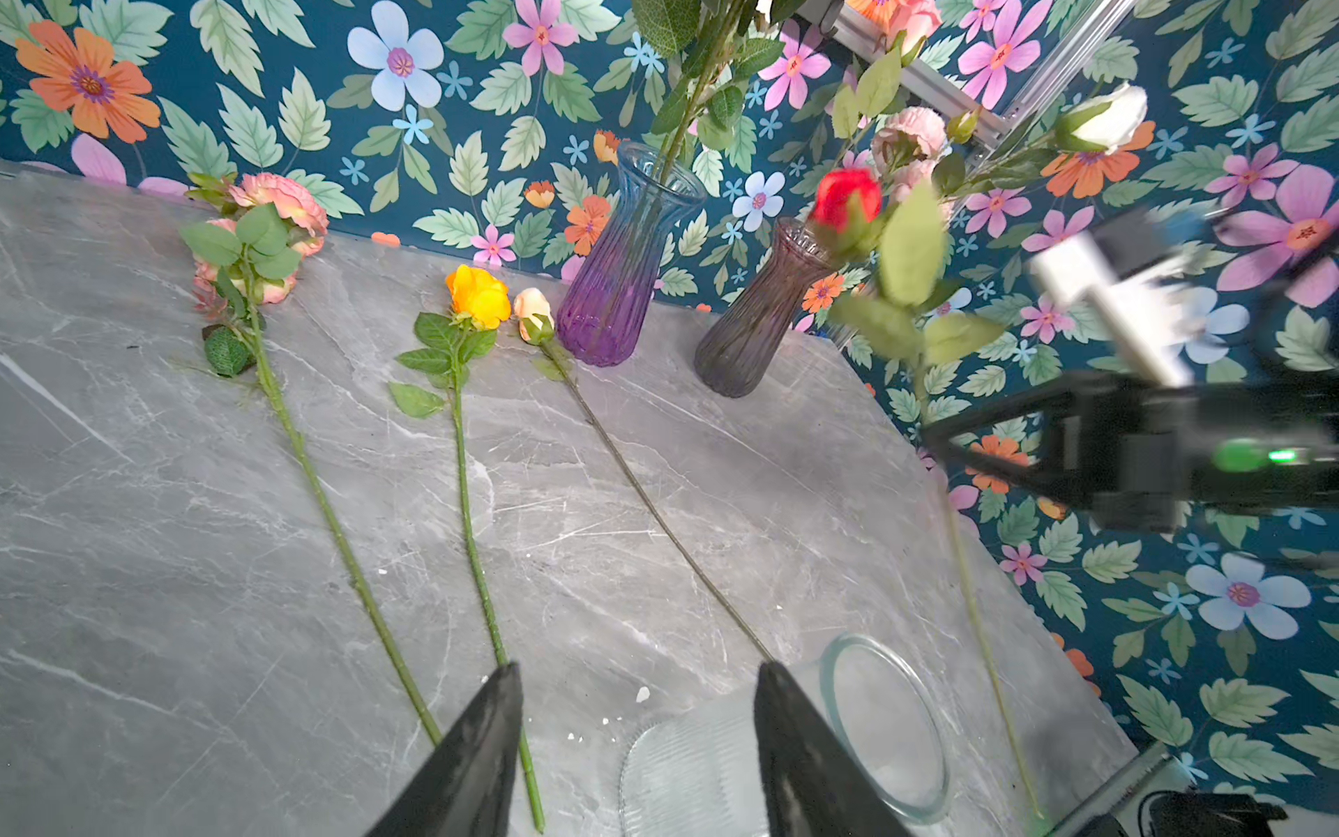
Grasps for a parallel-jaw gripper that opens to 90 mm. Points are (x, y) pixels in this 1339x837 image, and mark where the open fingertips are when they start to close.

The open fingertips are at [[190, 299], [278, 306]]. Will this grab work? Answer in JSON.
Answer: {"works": true}

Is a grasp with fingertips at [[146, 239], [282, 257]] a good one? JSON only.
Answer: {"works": false, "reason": "finger_hits_object"}

